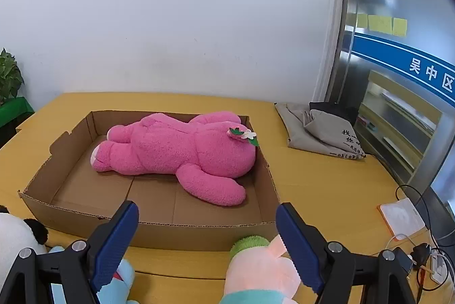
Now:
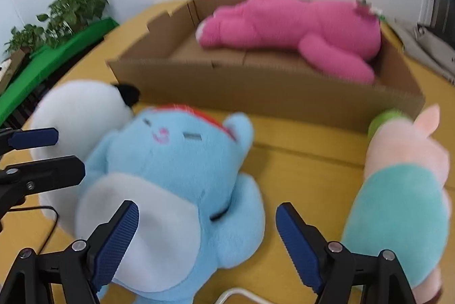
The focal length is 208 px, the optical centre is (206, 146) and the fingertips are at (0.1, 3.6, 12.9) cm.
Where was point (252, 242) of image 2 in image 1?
out of view
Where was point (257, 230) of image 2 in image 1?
out of view
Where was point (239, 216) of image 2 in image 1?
out of view
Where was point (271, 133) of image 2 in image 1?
[152, 263]
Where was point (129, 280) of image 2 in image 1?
out of view
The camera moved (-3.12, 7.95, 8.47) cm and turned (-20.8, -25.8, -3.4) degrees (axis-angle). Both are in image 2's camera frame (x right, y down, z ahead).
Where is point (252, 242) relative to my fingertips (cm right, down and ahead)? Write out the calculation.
In image 1: out of view, so can't triangulate
Depth by eye ~ 14.7 cm
Right of the camera ~ 3.6 cm
Down from the camera ~ 7.4 cm
Offset = (right, down, depth) - fingertips = (3.6, 7.4, 14.7) - (0.1, 3.6, 12.9) = (3.5, 3.8, 1.8) cm
If I closed now, would that point be between the fingertips? no
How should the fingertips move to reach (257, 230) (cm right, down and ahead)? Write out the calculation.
In image 1: out of view, so can't triangulate
Depth by eye ~ 15.2 cm
Right of the camera ~ 4.0 cm
Down from the camera ~ 6.7 cm
Offset = (right, down, depth) - fingertips = (4.0, 6.7, 15.2) - (0.1, 3.6, 12.9) = (3.9, 3.1, 2.3) cm
If I closed now, would that point be between the fingertips? no
